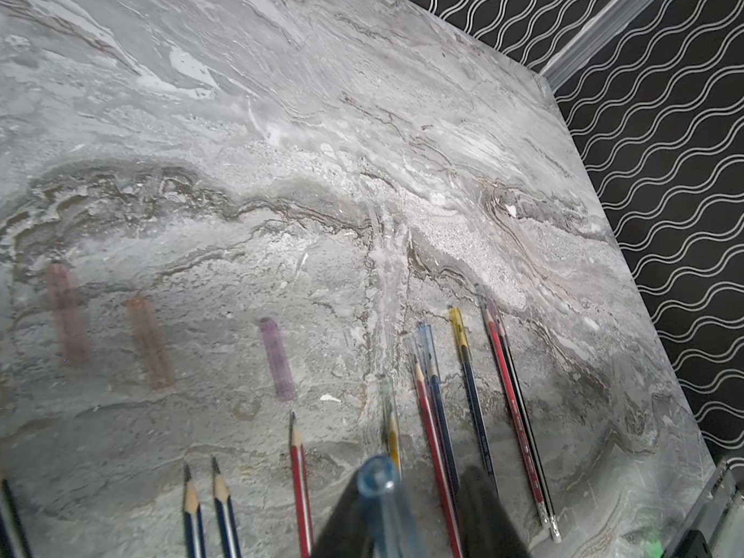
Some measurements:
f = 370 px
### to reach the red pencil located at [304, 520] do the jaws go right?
No.

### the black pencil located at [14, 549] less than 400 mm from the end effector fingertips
Yes.

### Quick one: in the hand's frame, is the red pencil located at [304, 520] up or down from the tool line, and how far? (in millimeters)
112 mm down.

